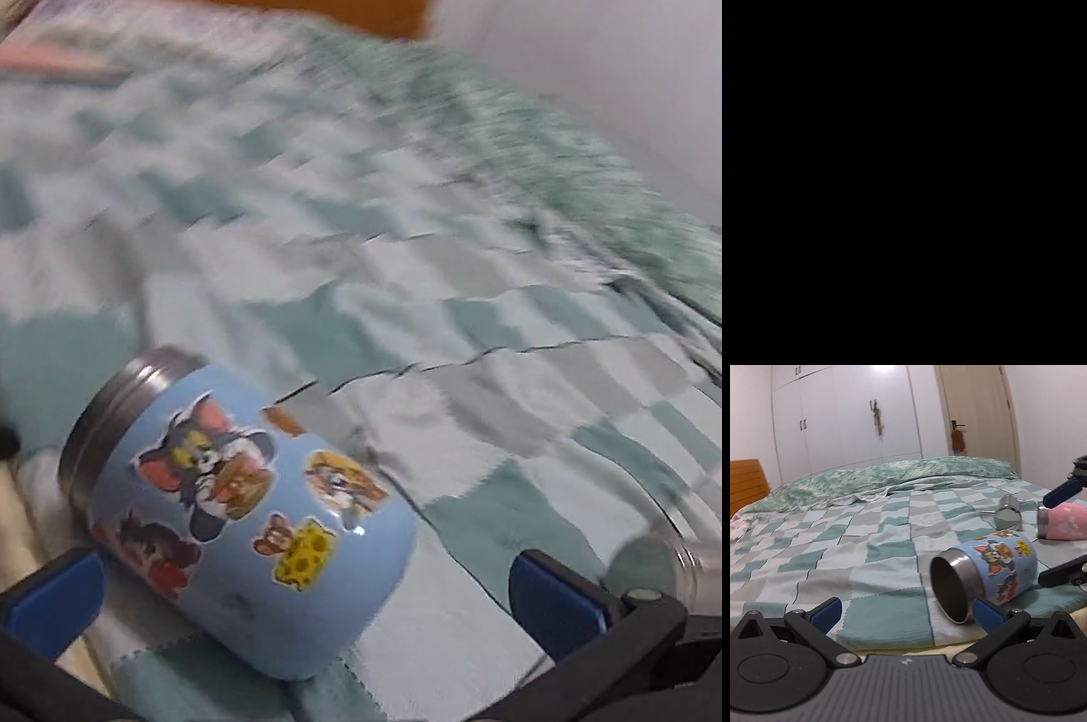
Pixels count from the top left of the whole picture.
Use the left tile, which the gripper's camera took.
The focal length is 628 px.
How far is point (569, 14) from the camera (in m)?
1.879
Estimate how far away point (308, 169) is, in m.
0.738
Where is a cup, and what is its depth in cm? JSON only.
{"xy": [240, 515], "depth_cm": 19.7}
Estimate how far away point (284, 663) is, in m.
0.203
